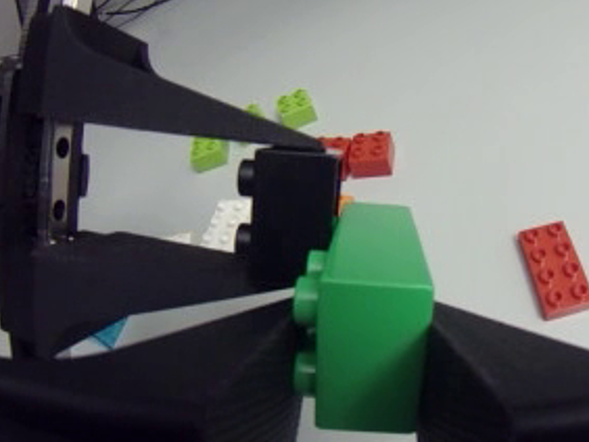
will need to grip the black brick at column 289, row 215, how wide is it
Approximately 0.8 inches.
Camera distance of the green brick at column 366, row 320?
Approximately 3.0 inches.
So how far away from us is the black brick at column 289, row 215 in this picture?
Approximately 4.2 inches.
